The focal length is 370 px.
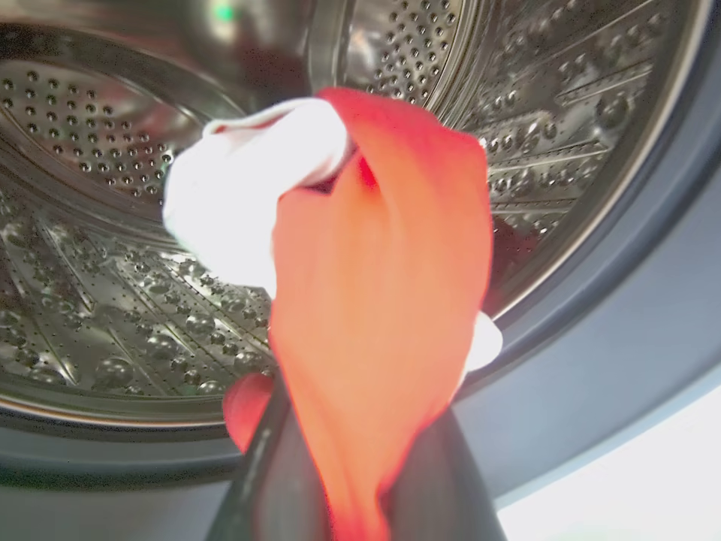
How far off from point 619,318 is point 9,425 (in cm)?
27.2

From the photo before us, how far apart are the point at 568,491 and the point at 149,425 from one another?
258 millimetres

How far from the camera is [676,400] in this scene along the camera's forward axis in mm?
165

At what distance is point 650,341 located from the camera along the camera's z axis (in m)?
0.178

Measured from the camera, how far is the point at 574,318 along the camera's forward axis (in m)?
0.214

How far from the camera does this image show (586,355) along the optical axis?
0.203 m

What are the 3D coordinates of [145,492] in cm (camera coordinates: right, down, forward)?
(-9.3, 9.6, 16.0)

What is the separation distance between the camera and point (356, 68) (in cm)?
39.3

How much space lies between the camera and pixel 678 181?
0.558 feet

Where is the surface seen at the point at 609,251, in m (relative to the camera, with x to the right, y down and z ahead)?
(0.142, -0.011, 0.207)

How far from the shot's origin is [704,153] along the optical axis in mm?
155

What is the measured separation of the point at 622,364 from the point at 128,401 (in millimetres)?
251

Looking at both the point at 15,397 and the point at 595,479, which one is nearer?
the point at 15,397

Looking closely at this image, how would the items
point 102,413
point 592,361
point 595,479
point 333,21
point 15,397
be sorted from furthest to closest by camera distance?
point 333,21 > point 595,479 > point 592,361 > point 102,413 > point 15,397

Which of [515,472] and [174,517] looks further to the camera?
[515,472]

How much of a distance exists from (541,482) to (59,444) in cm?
22.1

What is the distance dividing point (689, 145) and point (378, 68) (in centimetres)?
31.6

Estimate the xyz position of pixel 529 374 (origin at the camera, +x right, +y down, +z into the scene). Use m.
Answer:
(0.101, 0.062, 0.221)

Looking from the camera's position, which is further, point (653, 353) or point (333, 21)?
point (333, 21)

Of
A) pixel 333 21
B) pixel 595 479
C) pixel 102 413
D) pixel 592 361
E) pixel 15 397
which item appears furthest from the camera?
pixel 333 21

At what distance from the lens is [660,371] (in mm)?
172

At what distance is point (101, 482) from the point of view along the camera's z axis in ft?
0.493
